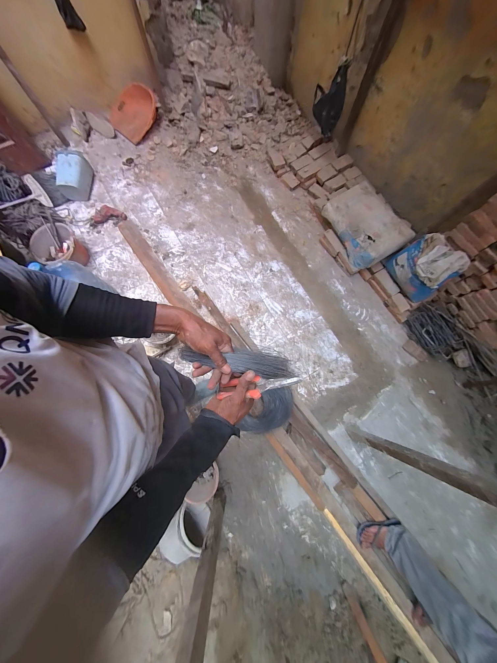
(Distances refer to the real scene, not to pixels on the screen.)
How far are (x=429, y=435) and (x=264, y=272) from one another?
142.2 centimetres

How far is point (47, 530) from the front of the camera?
18.8cm

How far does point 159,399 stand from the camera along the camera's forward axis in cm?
51.4

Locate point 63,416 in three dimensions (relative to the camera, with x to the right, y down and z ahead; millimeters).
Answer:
(-194, 89, 227)

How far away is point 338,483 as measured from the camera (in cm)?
127.1

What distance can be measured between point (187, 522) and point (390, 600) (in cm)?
109.4

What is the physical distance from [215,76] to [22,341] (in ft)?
8.23

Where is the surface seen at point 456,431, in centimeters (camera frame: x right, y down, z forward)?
(128.3, 61.5, 133.2)

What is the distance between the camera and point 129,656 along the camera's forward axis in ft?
2.93

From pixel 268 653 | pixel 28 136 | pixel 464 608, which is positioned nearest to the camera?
pixel 464 608

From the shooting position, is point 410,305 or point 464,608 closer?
point 464,608

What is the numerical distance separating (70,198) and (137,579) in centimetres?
234.6

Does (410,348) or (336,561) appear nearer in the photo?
(336,561)

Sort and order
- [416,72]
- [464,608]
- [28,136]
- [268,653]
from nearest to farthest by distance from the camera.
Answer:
1. [464,608]
2. [268,653]
3. [416,72]
4. [28,136]

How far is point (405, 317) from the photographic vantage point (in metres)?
1.39

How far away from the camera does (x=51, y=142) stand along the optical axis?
67.30 inches

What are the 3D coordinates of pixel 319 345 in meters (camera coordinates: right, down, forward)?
(0.468, 0.092, 1.417)

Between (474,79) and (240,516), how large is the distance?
2.39 meters

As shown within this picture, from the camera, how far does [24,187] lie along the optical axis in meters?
1.46

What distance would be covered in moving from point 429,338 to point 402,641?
154.5 cm

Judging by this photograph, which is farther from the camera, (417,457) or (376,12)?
(376,12)

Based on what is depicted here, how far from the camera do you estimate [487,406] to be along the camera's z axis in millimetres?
1308

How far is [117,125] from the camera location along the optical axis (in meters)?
1.78
